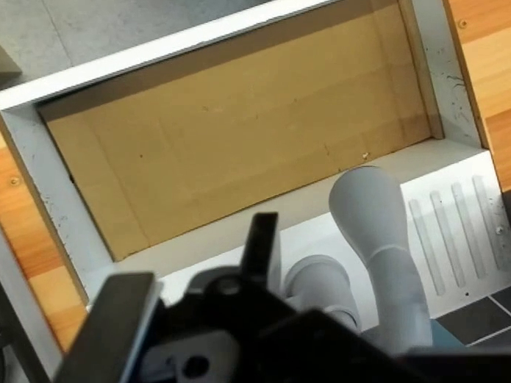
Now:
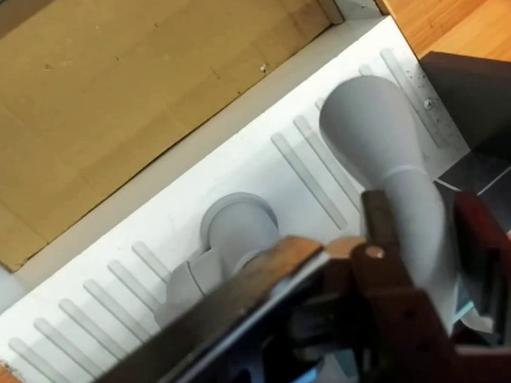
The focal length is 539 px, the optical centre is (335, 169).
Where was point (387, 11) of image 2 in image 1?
[487, 146]
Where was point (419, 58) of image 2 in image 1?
[502, 191]
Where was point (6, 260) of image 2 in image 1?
[115, 250]
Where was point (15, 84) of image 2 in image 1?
[176, 115]
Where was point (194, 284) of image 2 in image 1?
hidden
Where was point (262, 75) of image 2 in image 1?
[363, 161]
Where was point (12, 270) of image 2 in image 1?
[115, 259]
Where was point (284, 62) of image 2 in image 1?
[385, 155]
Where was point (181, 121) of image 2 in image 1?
[288, 179]
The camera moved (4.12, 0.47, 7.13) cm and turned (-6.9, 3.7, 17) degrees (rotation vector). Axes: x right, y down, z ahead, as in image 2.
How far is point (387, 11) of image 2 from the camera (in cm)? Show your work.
Match in image 1: (487, 146)
Lens distortion: small
Without the rotation = (487, 146) rotated by (6.9, -3.7, -17) degrees = (430, 43)
Disparity in x = 430 - 387 = 43 px
Pixels from centre = 430 - 335 = 95 px
Depth = (focal length * move right - pixels from centre * move ahead) / disparity = (539 * 4.12 - 95 * 7.13) / 43 = (2220.68 - 677.35) / 43 = 1543.33 / 43 = 35.9 cm
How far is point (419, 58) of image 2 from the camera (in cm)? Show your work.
Match in image 1: (502, 191)
Lens distortion: small
Without the rotation = (502, 191) rotated by (6.9, -3.7, -17) degrees = (456, 83)
Disparity in x = 456 - 419 = 37 px
Pixels from centre = 456 - 335 = 121 px
Depth = (focal length * move right - pixels from centre * move ahead) / disparity = (539 * 4.12 - 121 * 7.13) / 37 = (2220.68 - 862.73) / 37 = 1357.95 / 37 = 36.7 cm
